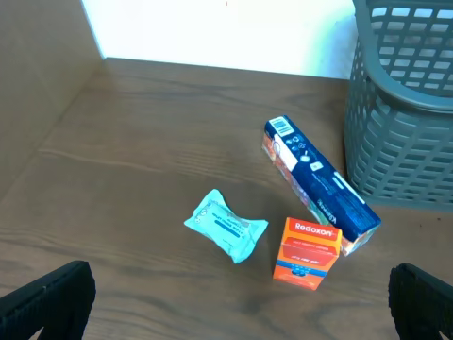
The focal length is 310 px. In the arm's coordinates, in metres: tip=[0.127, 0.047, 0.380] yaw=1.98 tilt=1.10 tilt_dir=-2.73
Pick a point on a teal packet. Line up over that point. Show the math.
Teal packet: at (224, 224)
Where the gripper would land: below the image
Gap right in the image ≈ -0.028 m
Gap up in the image ≈ 0.195 m
Image right, in the arm's axes = (cos(yaw), sin(yaw)) = (cos(1.98), sin(1.98)) = (-0.398, 0.917)
Image up, in the arm's axes = (-sin(yaw), cos(yaw)) = (-0.917, -0.398)
Move = gap right * image right + gap up * image up = -0.028 * (-0.398, 0.917) + 0.195 * (-0.917, -0.398) = (-0.168, -0.103) m
New position = tip + move = (0.127, 0.047) + (-0.168, -0.103) = (-0.041, -0.056) m
Length of the move = sqrt((-0.168)^2 + (-0.103)^2) = 0.197 m
Lined up to begin with (within 0.02 m)? 0.197 >= 0.02, so no
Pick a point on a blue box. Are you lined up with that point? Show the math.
Blue box: at (319, 183)
Where the gripper would land: below the image
Gap right in the image ≈ 0.126 m
Gap up in the image ≈ 0.251 m
Image right, in the arm's axes = (cos(yaw), sin(yaw)) = (cos(1.98), sin(1.98)) = (-0.398, 0.917)
Image up, in the arm's axes = (-sin(yaw), cos(yaw)) = (-0.917, -0.398)
Move = gap right * image right + gap up * image up = 0.126 * (-0.398, 0.917) + 0.251 * (-0.917, -0.398) = (-0.280, 0.016) m
New position = tip + move = (0.127, 0.047) + (-0.280, 0.016) = (-0.153, 0.063) m
Length of the move = sqrt((-0.280)^2 + 0.016^2) = 0.280 m
Lined up (within 0.02 m)? 0.280 >= 0.02, so no
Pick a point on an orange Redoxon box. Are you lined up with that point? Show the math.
Orange Redoxon box: at (309, 250)
Where the gripper would land: below the image
Gap right in the image ≈ 0.081 m
Gap up in the image ≈ 0.112 m
Image right, in the arm's axes = (cos(yaw), sin(yaw)) = (cos(1.98), sin(1.98)) = (-0.398, 0.917)
Image up, in the arm's axes = (-sin(yaw), cos(yaw)) = (-0.917, -0.398)
Move = gap right * image right + gap up * image up = 0.081 * (-0.398, 0.917) + 0.112 * (-0.917, -0.398) = (-0.135, 0.030) m
New position = tip + move = (0.127, 0.047) + (-0.135, 0.030) = (-0.008, 0.077) m
Length of the move = sqrt((-0.135)^2 + 0.030^2) = 0.138 m
Lined up (within 0.02 m)? 0.138 >= 0.02, so no
